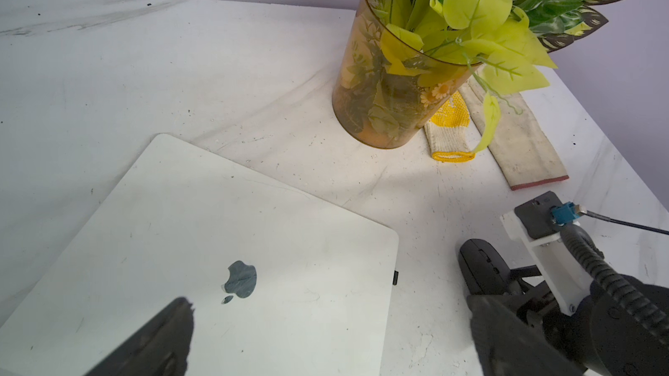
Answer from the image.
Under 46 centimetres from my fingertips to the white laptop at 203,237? yep
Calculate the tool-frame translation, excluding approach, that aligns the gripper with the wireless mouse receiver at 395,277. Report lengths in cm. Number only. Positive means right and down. [6.5, 17.3]
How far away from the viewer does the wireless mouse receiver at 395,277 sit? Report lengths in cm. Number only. 32.1
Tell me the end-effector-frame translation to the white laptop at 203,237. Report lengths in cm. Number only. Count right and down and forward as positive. [-13.6, 11.1, 15.7]
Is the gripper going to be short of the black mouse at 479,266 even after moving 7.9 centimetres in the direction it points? yep
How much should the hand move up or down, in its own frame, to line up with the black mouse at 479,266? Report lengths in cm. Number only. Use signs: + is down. 17.8
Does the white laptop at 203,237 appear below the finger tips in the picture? nope
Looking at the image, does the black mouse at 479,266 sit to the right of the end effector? yep
